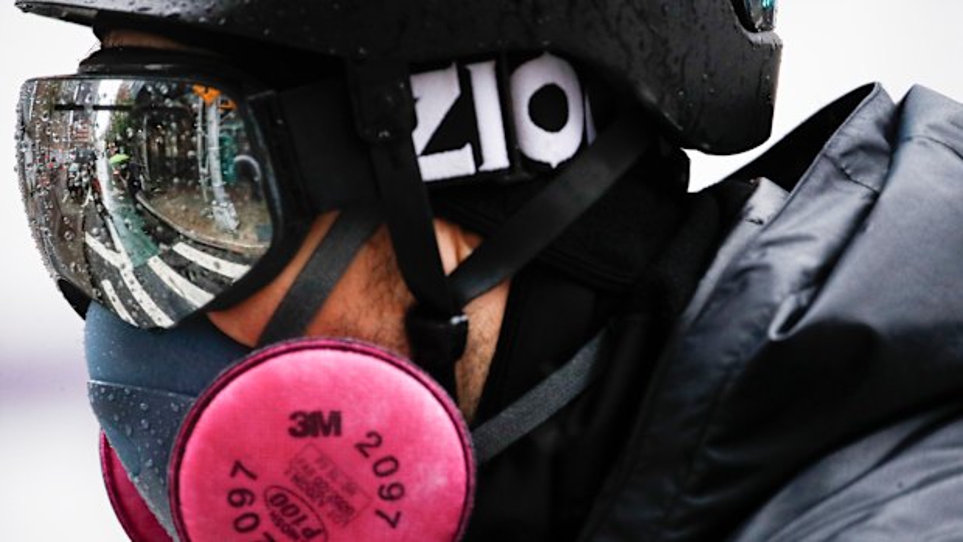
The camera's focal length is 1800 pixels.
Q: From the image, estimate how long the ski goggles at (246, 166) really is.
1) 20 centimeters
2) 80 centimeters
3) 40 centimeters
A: 1)
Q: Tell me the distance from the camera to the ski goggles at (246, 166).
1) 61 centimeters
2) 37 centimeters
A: 1)
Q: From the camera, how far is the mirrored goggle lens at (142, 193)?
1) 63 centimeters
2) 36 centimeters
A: 1)
